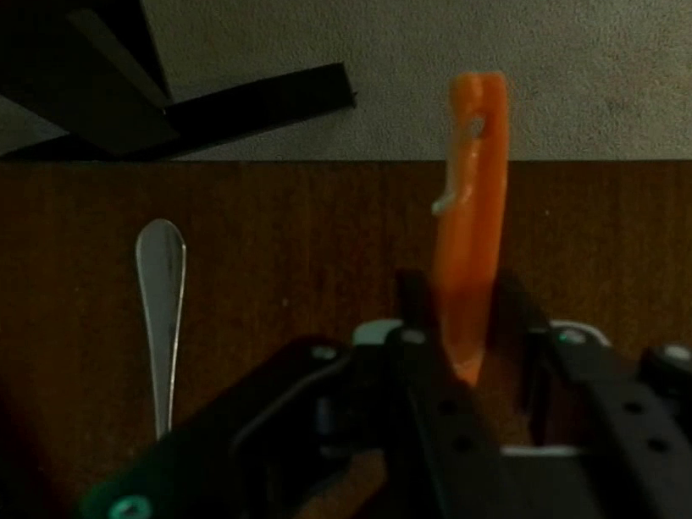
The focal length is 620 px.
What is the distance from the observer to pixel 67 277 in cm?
30.0

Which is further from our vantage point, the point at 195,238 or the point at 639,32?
the point at 639,32

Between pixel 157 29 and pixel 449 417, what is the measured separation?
1.08 metres

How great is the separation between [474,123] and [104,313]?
0.22 m

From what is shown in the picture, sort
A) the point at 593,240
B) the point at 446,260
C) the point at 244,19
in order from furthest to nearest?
the point at 244,19 → the point at 593,240 → the point at 446,260

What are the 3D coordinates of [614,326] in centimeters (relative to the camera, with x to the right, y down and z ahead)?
(13.7, 3.4, 31.9)

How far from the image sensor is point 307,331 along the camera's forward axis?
30.8cm

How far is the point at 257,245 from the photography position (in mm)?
306

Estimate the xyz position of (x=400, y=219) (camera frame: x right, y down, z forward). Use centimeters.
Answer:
(2.7, -2.0, 31.2)

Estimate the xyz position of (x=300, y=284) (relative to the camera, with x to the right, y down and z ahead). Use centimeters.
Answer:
(-2.3, 1.3, 30.8)

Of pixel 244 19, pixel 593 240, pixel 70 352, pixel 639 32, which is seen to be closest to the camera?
pixel 70 352

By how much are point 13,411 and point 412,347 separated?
25.1 centimetres

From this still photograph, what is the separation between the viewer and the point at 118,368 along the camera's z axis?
0.986 ft

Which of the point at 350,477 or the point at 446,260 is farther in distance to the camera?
the point at 350,477

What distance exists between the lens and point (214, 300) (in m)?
0.30

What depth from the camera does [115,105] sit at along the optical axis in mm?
669

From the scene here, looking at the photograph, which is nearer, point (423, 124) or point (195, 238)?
point (195, 238)

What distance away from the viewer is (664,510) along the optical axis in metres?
0.07

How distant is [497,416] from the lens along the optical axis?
31.2 centimetres

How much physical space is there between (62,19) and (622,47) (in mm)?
1005

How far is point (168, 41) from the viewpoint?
1.04m

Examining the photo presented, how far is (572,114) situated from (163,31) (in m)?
0.73

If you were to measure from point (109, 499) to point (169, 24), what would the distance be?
42.60 inches
